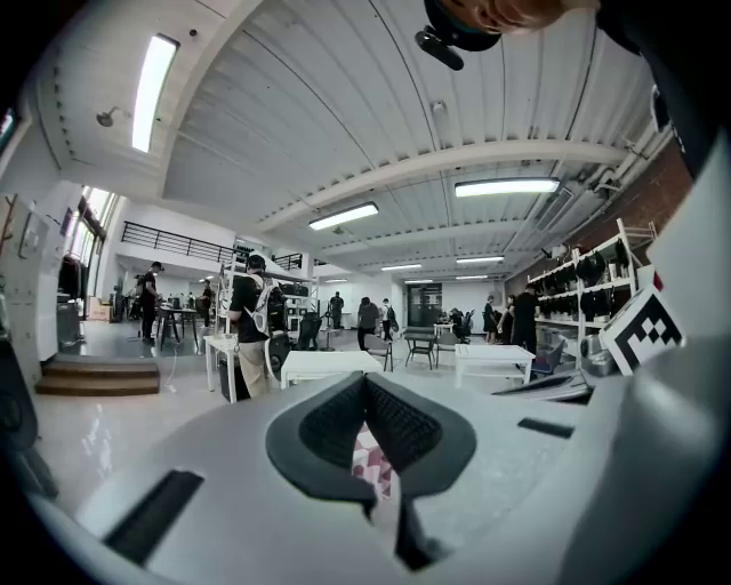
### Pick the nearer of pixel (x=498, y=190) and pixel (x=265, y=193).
pixel (x=498, y=190)

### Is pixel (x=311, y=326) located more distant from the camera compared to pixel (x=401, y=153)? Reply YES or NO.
YES

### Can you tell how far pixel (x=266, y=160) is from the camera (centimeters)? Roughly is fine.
approx. 159 cm

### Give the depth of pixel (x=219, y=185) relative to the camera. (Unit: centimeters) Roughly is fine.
approx. 183 cm

